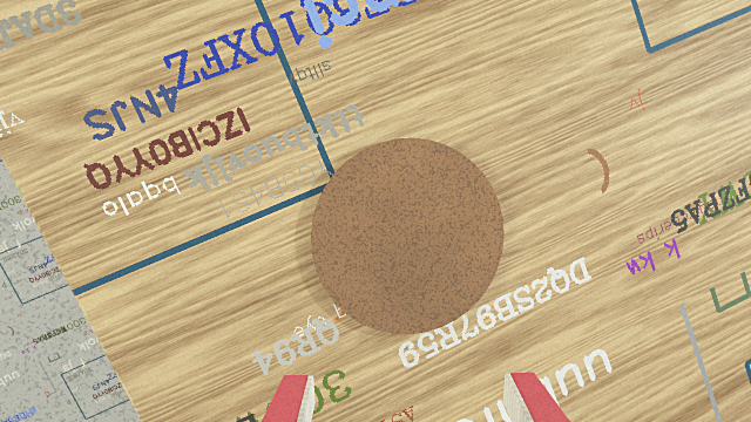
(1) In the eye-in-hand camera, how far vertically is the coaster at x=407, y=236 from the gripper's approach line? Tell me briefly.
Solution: Move 0.035 m up.
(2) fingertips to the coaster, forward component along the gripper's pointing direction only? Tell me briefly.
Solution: Around 0.067 m forward.
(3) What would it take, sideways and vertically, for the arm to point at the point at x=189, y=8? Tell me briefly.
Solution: 0.095 m to the left and 0.138 m up, roughly.
